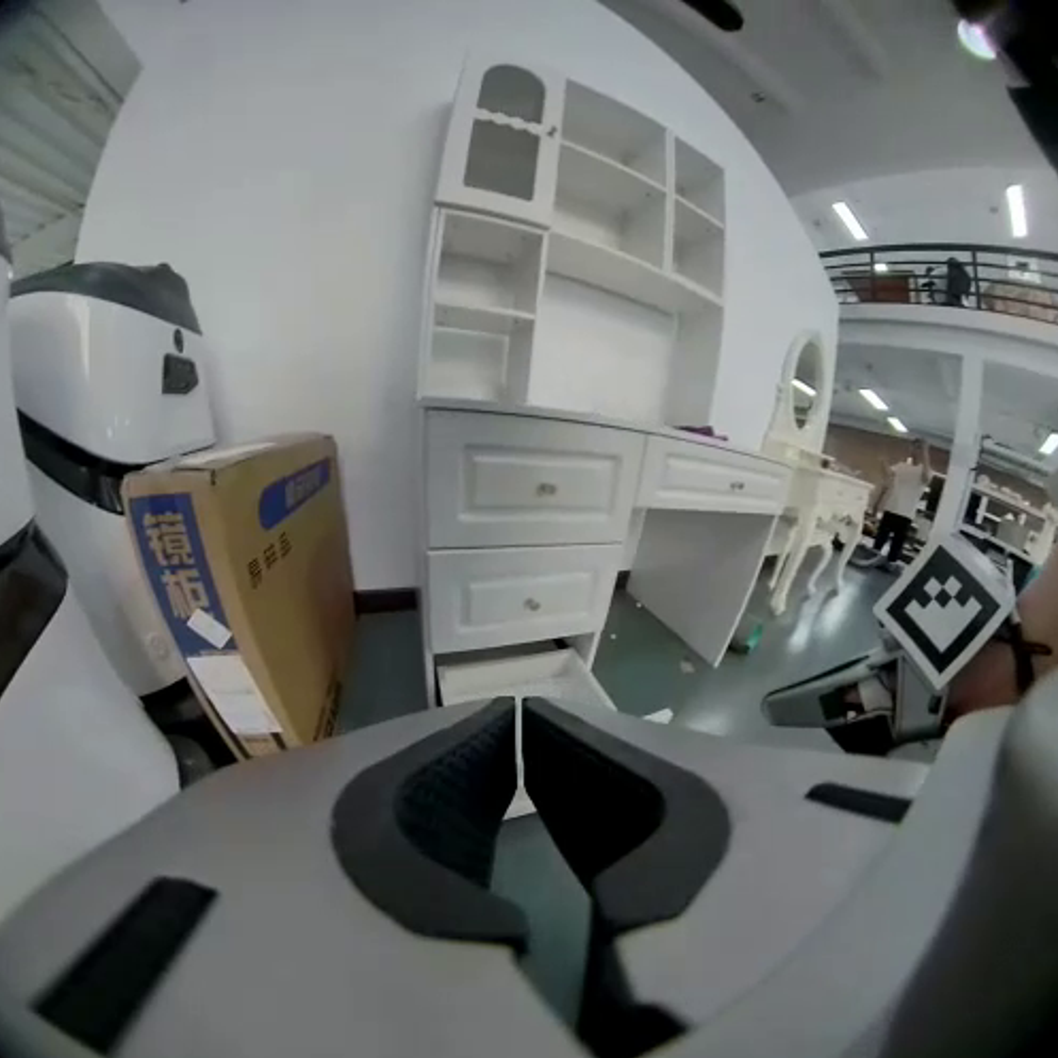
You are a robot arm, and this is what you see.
true width of the drawer located at (503,477) (cm)	20.4
